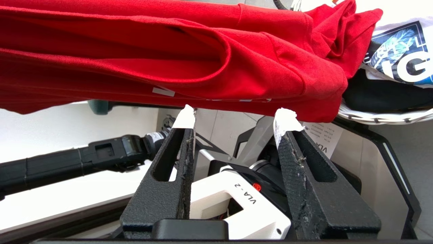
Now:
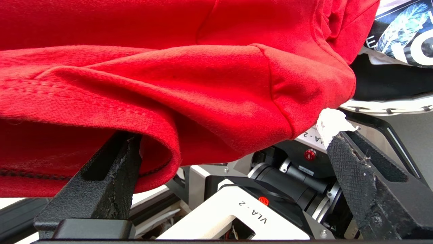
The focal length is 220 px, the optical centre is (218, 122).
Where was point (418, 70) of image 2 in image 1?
[405, 87]
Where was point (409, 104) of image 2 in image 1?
[395, 117]
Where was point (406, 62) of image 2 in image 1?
[393, 78]
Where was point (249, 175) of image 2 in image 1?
[250, 167]
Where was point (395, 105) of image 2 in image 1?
[383, 116]
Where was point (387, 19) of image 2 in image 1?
[380, 40]
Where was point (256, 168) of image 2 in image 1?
[258, 162]
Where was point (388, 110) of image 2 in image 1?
[376, 119]
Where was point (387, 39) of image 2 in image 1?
[378, 56]
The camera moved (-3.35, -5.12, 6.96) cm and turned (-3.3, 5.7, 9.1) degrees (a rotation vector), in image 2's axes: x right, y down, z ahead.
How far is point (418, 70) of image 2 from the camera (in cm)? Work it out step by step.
In image 1: (405, 87)
Lens distortion: small
Without the rotation = (405, 87) rotated by (3.3, -5.7, -9.1) degrees = (364, 51)
Parallax in x = 364 - 418 = -54 px
Pixels from centre = 364 - 218 = 146 px
Depth = (focal length · move right - pixels from centre · move ahead) / parallax = (220 · (-3.35) - 146 · 6.96) / (-54) = (-737 - 1016.16) / (-54) = -1753.16 / (-54) = 32.5 cm
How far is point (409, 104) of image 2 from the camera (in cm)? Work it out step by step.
In image 1: (395, 117)
Lens distortion: small
Without the rotation = (395, 117) rotated by (3.3, -5.7, -9.1) degrees = (359, 81)
Parallax in x = 359 - 409 = -50 px
Pixels from centre = 359 - 218 = 141 px
Depth = (focal length · move right - pixels from centre · move ahead) / parallax = (220 · (-3.35) - 141 · 6.96) / (-50) = (-737 - 981.36) / (-50) = -1718.36 / (-50) = 34.4 cm
